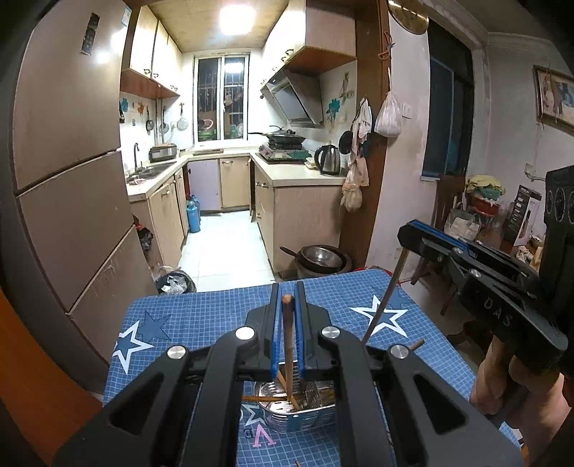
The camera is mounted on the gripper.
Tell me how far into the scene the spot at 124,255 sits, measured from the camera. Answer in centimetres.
71
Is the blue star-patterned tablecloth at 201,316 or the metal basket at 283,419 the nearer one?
metal basket
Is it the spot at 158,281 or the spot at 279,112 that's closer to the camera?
spot at 158,281
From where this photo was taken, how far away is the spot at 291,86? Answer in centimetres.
161
